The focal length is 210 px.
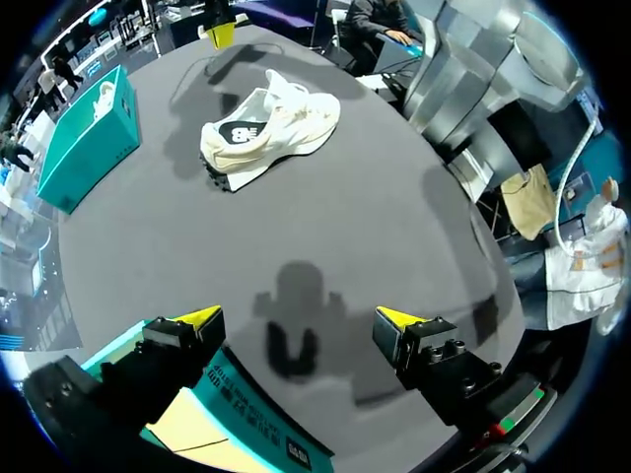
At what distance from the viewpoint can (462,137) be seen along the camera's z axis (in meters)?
0.608

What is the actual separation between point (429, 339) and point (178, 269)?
342 mm

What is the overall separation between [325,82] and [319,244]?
450 millimetres

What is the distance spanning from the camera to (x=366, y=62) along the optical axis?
43.66 inches

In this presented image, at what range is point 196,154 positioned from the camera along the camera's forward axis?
13.71 inches

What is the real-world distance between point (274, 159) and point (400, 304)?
0.332 meters

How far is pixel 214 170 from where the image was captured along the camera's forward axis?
294mm

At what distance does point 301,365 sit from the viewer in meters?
0.273

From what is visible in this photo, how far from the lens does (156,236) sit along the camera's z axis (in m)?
0.296

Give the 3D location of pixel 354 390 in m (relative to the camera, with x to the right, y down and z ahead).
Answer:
(0.074, 0.254, 0.267)

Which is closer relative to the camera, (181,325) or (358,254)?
(181,325)

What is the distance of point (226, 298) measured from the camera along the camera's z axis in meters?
0.288

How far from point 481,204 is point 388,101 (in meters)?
1.222

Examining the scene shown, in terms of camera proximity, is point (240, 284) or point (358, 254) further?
point (358, 254)

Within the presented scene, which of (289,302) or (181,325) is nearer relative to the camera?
(181,325)

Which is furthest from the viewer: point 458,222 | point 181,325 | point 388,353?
point 458,222

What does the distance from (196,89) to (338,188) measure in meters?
0.486

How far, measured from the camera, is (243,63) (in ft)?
1.495

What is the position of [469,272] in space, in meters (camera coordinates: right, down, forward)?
(0.348, 0.079, 0.349)

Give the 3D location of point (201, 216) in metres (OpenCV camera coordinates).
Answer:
(-0.180, -0.033, 0.317)

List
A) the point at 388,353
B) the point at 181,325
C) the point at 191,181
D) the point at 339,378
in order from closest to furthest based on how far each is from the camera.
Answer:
1. the point at 181,325
2. the point at 388,353
3. the point at 339,378
4. the point at 191,181

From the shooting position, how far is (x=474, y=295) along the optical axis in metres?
0.337

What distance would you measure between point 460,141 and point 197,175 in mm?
940
